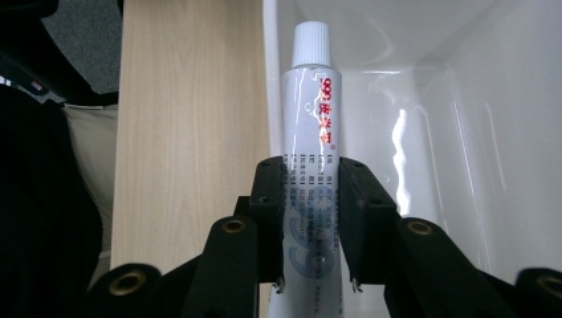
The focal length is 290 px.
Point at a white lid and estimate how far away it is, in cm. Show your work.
Location: (310, 49)
Endpoints: (295, 44), (329, 43)
Apparent size = √((329 - 295)² + (44 - 43)²) = 34 px
Physical size ≈ 1.4 cm
Depth = focal length · physical size / apparent size = 290 · 1.4 / 34 = 11.9 cm
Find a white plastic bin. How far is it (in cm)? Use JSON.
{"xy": [447, 64], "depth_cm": 27.3}
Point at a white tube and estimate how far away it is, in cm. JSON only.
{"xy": [309, 298], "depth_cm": 9.0}
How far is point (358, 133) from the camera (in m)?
0.271
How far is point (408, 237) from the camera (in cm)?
6.5
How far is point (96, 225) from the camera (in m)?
0.350
